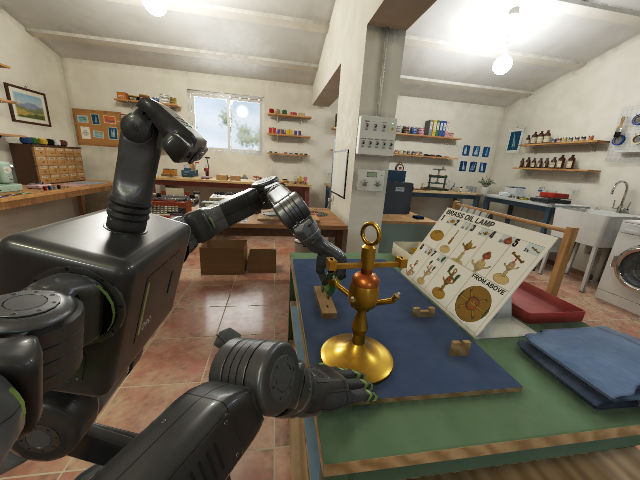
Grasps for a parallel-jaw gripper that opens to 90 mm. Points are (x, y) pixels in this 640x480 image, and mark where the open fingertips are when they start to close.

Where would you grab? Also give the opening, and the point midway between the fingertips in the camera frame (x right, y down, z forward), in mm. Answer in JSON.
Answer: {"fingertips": [[447, 351], [471, 352]], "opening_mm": 53, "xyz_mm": [304, 243, 590]}

